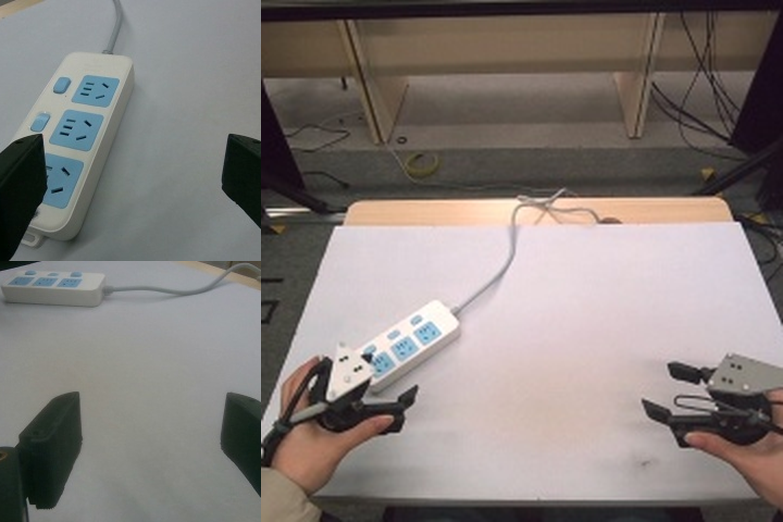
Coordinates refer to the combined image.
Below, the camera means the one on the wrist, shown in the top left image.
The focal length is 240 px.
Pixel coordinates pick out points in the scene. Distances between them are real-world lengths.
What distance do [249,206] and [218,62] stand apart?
20.5cm

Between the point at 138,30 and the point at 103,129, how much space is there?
0.183m

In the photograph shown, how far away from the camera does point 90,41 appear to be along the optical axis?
0.299 metres

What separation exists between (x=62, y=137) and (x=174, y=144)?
9.2 cm

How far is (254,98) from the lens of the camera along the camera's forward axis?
226 mm

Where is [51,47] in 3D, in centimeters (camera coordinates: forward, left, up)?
(30.0, 10.2, 10.8)

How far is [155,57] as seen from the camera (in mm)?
273

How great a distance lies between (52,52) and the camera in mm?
292

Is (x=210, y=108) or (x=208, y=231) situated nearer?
(x=208, y=231)

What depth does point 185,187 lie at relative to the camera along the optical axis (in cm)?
18.0

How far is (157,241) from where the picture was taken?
0.522 feet

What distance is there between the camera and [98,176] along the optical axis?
18.3 cm

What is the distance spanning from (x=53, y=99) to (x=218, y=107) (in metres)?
0.149

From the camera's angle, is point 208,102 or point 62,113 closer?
point 62,113

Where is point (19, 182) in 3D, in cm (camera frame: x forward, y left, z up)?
(7.5, 3.6, -1.7)

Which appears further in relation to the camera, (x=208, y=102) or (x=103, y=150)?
(x=208, y=102)

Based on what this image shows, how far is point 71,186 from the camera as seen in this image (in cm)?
15.6
